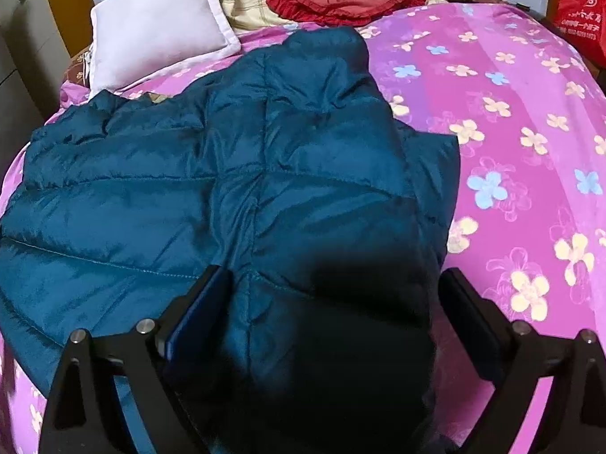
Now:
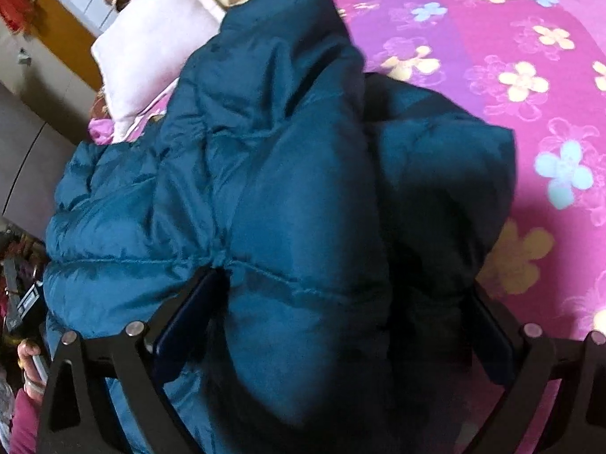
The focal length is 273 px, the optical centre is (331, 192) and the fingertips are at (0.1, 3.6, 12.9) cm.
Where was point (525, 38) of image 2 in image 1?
[475, 104]
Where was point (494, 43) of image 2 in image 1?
[451, 103]
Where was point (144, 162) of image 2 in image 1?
[186, 113]
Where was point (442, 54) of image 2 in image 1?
[411, 104]
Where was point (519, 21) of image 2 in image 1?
[473, 92]
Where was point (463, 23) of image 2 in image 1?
[431, 85]
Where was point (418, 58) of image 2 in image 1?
[394, 103]
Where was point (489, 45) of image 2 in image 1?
[447, 104]
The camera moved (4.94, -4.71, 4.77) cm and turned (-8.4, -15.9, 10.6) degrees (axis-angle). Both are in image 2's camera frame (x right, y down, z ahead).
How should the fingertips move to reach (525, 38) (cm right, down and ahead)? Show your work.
In image 1: (475, 104)
Lens distortion: too large to triangulate
Depth ≈ 15.2 cm
Right of the camera ≈ 15.7 cm
Down from the camera ≈ -12.5 cm
From the fingertips = (right, down, depth) - fingertips = (15.7, -12.5, 15.2) - (0.1, 3.6, 12.9) = (15.6, -16.1, 2.3) cm
Between the fingers? no
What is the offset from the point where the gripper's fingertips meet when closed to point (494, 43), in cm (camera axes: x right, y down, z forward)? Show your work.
In image 1: (451, 103)
Lens distortion: too large to triangulate
Depth ≈ 16.4 cm
Right of the camera ≈ 13.0 cm
Down from the camera ≈ -11.9 cm
From the fingertips = (right, down, depth) - fingertips = (13.0, -11.9, 16.4) - (0.1, 3.6, 12.9) = (12.9, -15.5, 3.5) cm
Between the fingers? no
